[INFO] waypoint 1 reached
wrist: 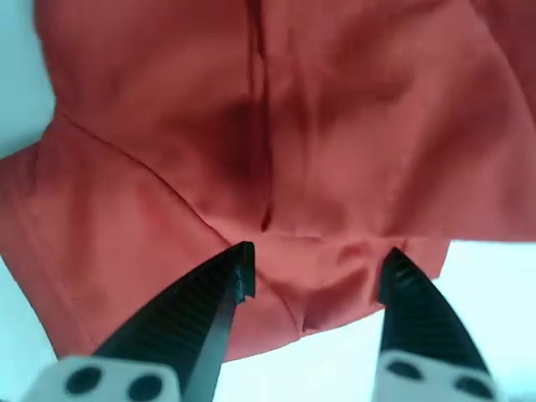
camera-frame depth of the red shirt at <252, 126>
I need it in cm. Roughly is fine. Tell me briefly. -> It's roughly 15 cm from the lens.
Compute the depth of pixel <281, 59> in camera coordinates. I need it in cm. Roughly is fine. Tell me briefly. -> 14 cm.
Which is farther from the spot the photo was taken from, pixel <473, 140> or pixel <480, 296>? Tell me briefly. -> Pixel <480, 296> is farther.
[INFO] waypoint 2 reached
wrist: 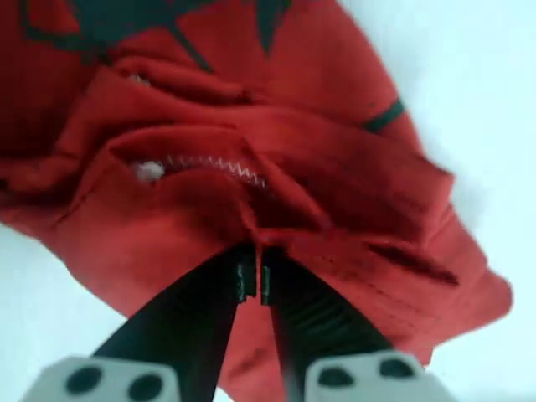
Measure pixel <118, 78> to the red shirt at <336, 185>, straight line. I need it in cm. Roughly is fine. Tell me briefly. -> It comes to 8 cm.
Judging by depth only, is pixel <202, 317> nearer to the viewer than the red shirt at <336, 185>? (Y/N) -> Y
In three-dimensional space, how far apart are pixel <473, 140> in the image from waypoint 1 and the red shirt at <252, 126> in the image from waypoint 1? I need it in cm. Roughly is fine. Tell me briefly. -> The distance is about 9 cm.
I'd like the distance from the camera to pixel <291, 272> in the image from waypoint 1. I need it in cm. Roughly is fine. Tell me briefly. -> I'd say 17 cm.
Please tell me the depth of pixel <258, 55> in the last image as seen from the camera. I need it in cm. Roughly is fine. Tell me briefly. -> Maybe 11 cm.
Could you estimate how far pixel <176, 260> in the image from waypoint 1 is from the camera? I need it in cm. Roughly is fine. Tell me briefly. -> Roughly 16 cm from the viewpoint.
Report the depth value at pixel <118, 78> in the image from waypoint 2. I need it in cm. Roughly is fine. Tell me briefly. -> Its depth is about 11 cm.
